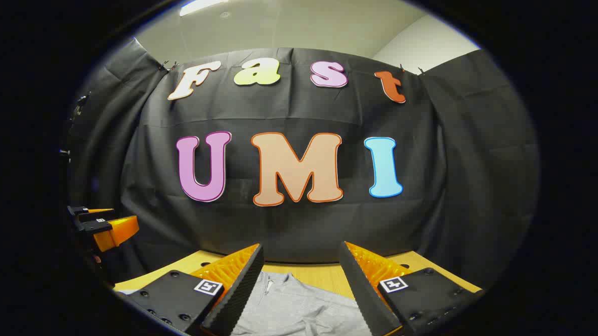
Which is the closer of the two, the spot at pixel (242, 241) or the spot at pixel (325, 64)?
(A) the spot at pixel (325, 64) (B) the spot at pixel (242, 241)
=> B
Quick one: depth of the spot at pixel (197, 215)?
(A) 28.8 cm (B) 111.9 cm (C) 56.8 cm
=> C
From where this photo was taken, how far away is the spot at pixel (289, 210)?
(A) 91.8 cm (B) 28.6 cm (C) 42.2 cm (D) 62.2 cm
=> D
distance camera the spot at pixel (421, 136)
(A) 68.5 cm (B) 33.6 cm (C) 139.8 cm
=> A
What's the distance to the spot at pixel (245, 185) from the camera position?
(A) 61.5 cm (B) 91.1 cm (C) 134.8 cm (D) 41.5 cm
=> A
Depth of the spot at pixel (310, 242) from the viewer?
(A) 60.0 cm (B) 107.6 cm
=> A
